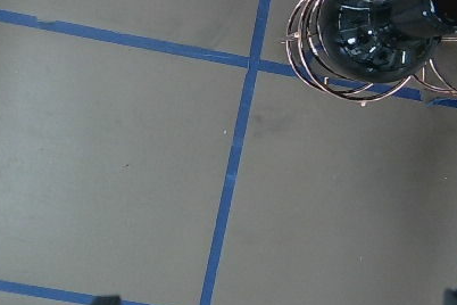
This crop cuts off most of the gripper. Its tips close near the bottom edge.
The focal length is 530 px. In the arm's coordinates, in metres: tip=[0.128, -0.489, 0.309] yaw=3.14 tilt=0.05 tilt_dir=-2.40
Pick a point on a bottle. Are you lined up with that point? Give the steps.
Bottle: pixel (385, 17)
Spot straight below the gripper: (242, 154)
Error right in the picture: about 0.068 m
Error up in the picture: about 0.098 m
Picture right, in the arm's axes = (cos(yaw), sin(yaw)) = (cos(3.14), sin(3.14)) = (-1.000, 0.002)
Picture up, in the arm's axes = (-sin(yaw), cos(yaw)) = (-0.002, -1.000)
Move = error right * picture right + error up * picture up = 0.068 * (-1.000, 0.002) + 0.098 * (-0.002, -1.000) = (-0.068, -0.098) m
Target = tip + move = (0.128, -0.489) + (-0.068, -0.098) = (0.060, -0.587) m
Distance to move = sqrt((-0.068)^2 + (-0.098)^2) = 0.119 m
Lined up (within 0.02 m)? 0.119 >= 0.02, so no
